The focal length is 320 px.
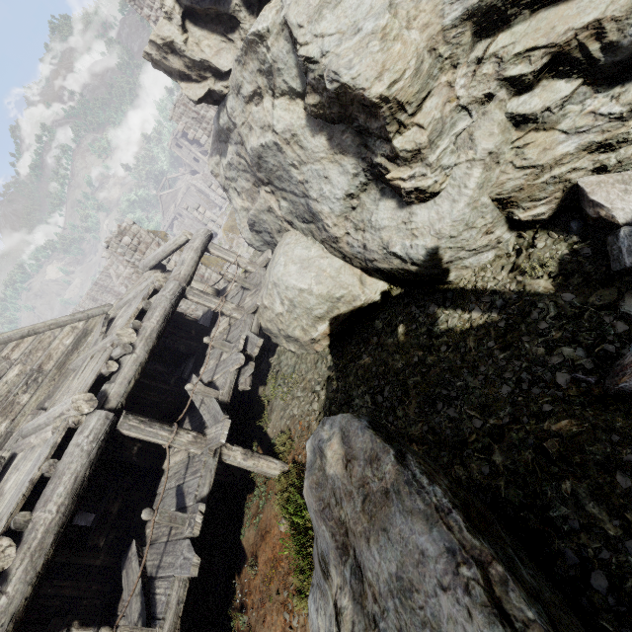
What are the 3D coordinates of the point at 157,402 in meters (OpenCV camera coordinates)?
(-4.57, 2.49, 9.10)

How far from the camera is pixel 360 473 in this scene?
112 inches

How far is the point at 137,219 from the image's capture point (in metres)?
60.9

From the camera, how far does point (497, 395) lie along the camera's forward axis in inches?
184

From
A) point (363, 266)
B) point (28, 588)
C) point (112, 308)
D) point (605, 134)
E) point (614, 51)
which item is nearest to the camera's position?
point (614, 51)

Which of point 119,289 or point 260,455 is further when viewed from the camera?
point 119,289

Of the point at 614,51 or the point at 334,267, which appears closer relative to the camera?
the point at 614,51

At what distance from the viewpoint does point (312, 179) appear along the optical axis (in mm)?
7000

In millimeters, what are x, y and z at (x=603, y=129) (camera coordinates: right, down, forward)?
(3711, -2400, 4074)

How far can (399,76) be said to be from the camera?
431 centimetres

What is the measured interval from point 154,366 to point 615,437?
13636 millimetres

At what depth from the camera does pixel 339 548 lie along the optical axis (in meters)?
2.80

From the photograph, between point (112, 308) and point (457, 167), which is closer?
point (457, 167)

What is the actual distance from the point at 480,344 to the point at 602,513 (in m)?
2.53

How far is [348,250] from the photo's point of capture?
7.40 metres

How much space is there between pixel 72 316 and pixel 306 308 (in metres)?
6.64

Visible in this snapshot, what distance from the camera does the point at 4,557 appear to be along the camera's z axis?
14.6 feet

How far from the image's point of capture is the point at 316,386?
8297mm

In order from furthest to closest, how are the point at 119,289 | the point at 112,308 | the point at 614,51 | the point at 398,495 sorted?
1. the point at 119,289
2. the point at 112,308
3. the point at 614,51
4. the point at 398,495

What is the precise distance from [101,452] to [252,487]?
165 inches

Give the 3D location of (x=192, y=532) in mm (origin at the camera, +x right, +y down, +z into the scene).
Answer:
(-2165, 3786, 5520)

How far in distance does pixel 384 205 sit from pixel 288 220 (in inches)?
147

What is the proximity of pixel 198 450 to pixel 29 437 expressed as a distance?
320cm
